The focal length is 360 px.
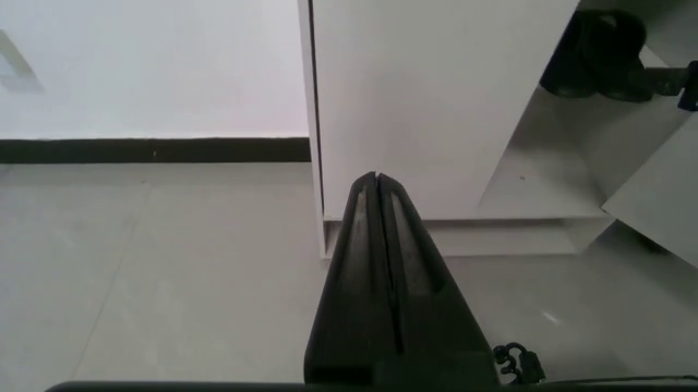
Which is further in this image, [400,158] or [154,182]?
[154,182]

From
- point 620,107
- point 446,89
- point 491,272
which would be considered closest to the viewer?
point 446,89

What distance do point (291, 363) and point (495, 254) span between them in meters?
0.38

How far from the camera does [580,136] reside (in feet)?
1.86

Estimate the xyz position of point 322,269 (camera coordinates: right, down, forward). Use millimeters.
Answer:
(-38, 115, 585)

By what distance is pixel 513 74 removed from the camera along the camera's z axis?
33.0 cm

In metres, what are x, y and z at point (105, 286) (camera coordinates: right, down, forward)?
(-0.380, 0.138, 0.558)

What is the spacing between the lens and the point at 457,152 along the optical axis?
40.8 centimetres

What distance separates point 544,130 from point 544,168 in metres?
0.08

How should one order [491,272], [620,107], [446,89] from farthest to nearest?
[491,272]
[620,107]
[446,89]

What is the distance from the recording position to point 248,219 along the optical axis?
0.64 m

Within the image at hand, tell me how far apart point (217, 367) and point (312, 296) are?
165 mm

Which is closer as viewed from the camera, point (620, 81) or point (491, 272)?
point (620, 81)

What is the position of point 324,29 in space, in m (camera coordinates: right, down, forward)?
(-0.017, -0.140, 0.291)

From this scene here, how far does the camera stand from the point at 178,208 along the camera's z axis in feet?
2.11

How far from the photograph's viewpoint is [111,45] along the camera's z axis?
0.53 meters

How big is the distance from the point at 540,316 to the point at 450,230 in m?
0.19

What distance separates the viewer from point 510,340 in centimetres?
53.2

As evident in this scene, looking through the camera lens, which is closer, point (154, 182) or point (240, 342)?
point (240, 342)

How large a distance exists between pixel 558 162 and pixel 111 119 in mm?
763

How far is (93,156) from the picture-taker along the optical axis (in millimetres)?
671

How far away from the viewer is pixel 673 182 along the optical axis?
42.3 centimetres

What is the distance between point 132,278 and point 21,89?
362mm
